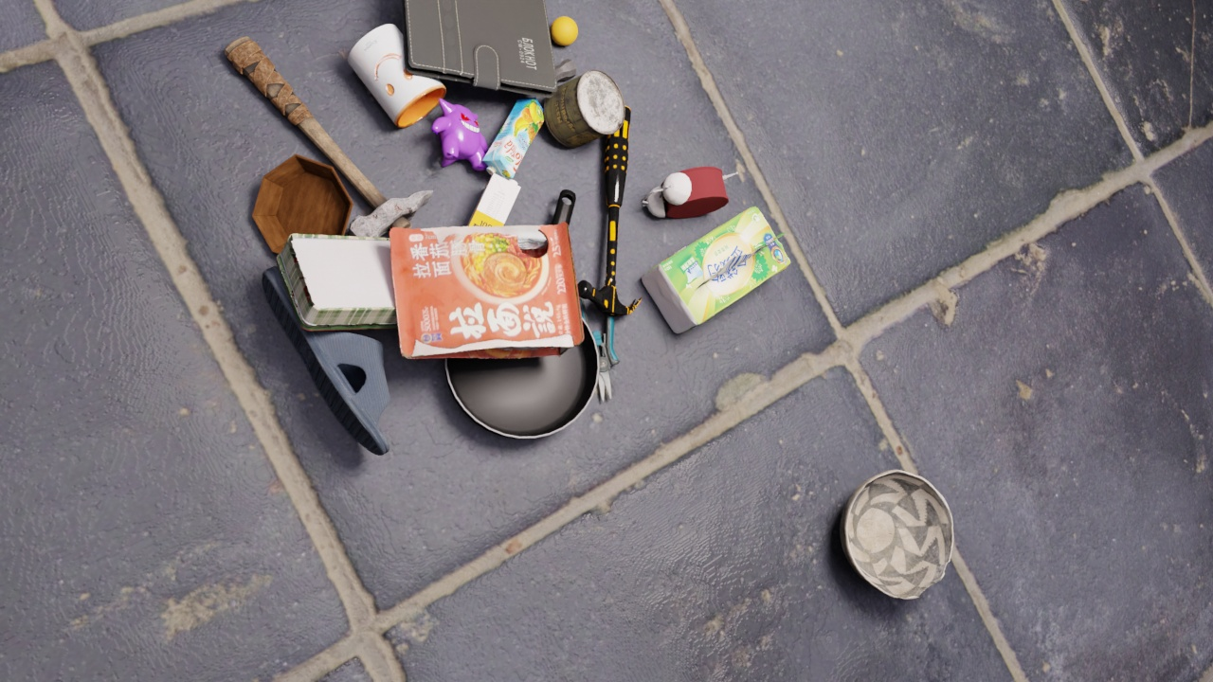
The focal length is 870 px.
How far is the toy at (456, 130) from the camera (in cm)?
117.0
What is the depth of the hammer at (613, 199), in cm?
123.0
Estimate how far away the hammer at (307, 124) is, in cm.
111.6
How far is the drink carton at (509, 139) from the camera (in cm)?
119.1
